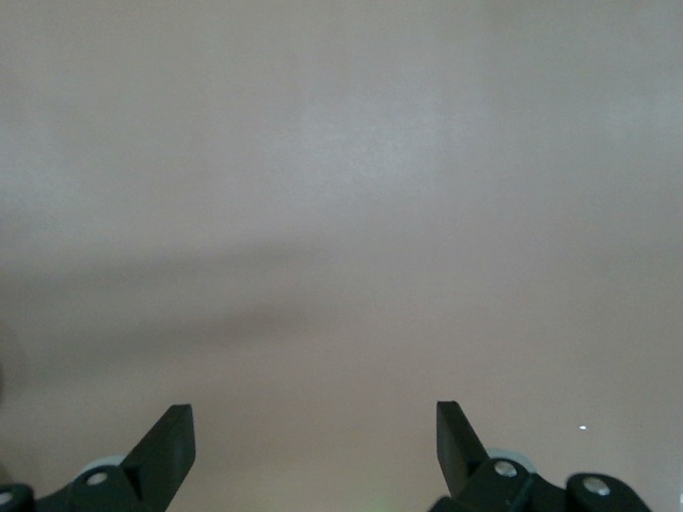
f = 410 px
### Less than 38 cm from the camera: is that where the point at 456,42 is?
Nope

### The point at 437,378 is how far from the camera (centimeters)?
Approx. 66.9 cm

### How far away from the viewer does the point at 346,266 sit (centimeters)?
Approx. 62.6 cm

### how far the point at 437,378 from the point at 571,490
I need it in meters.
Approx. 0.595 m

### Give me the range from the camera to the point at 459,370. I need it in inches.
Approx. 26.4 in

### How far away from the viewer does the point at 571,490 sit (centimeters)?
Approx. 9.9 cm

